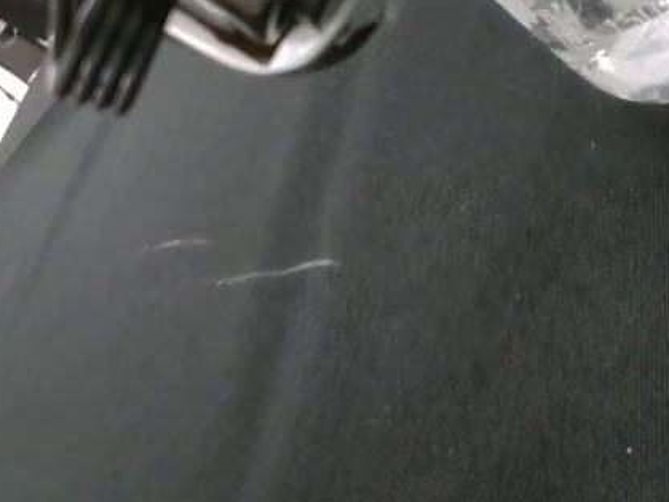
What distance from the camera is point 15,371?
0.373 metres

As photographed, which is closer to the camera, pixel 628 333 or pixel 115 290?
pixel 628 333

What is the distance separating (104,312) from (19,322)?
0.098m

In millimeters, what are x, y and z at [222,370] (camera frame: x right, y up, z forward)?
(-26, -28, 231)

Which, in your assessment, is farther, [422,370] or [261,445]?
[261,445]

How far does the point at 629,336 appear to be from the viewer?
0.430 feet

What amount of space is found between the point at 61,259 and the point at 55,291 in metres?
0.020

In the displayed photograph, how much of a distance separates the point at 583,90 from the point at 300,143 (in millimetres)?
107

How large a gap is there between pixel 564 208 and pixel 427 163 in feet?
0.160

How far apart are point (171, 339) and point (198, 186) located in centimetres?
6.4

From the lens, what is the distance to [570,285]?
0.479 ft

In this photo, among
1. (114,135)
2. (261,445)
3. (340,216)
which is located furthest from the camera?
(114,135)

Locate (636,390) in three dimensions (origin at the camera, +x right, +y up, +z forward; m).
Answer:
(0.039, -0.018, 0.126)

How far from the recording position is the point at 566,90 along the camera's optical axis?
6.81 inches

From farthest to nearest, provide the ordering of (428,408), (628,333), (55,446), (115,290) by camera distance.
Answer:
(115,290) → (55,446) → (428,408) → (628,333)

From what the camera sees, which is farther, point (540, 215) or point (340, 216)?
point (340, 216)

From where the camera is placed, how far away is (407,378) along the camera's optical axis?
0.168 m

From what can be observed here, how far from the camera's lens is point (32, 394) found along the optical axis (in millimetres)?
342

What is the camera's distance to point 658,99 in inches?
5.85

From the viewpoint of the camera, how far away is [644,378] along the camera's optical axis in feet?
0.412

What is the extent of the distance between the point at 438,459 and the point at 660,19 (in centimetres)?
7.3

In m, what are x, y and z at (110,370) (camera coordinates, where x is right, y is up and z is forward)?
(-0.065, -0.035, 0.292)

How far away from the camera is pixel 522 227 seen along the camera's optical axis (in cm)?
16.3
